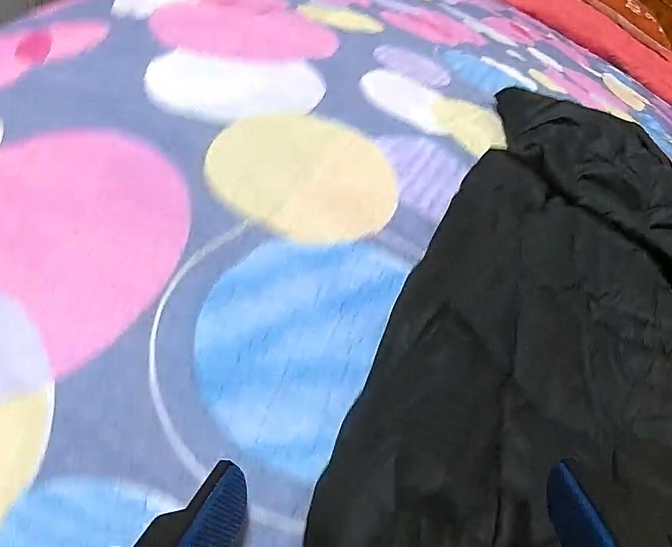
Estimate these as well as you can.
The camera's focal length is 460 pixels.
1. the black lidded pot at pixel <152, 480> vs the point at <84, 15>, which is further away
I can't tell, because I don't see any black lidded pot.
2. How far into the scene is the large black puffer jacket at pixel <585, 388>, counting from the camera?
6 in.
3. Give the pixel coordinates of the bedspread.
<47, 254>
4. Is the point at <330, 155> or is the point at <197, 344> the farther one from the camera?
The point at <330, 155>.
